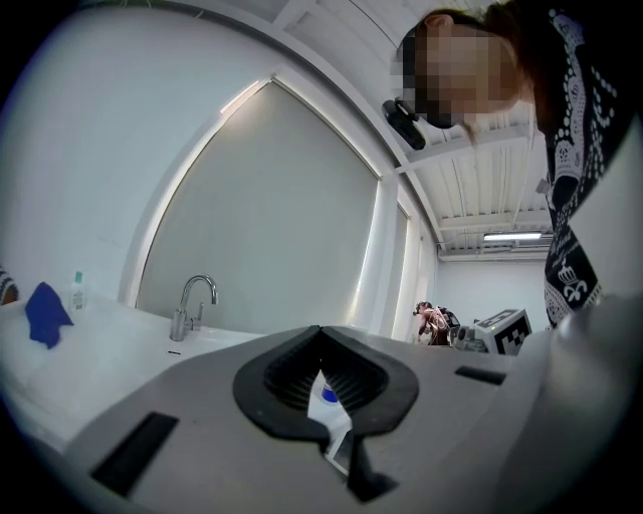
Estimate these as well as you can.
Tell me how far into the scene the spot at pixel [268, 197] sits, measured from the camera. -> 0.868 m or so.
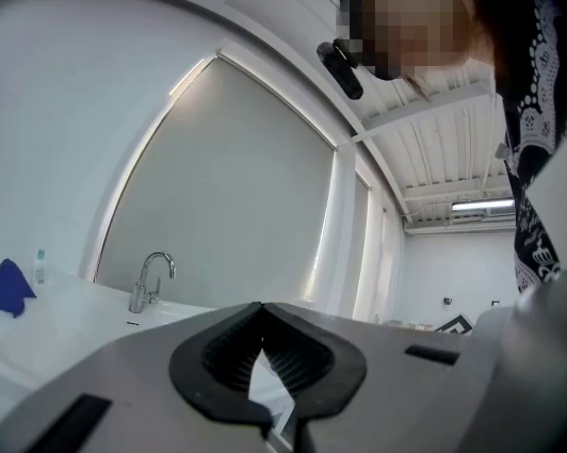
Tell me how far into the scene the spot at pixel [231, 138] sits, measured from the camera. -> 0.973 m or so.
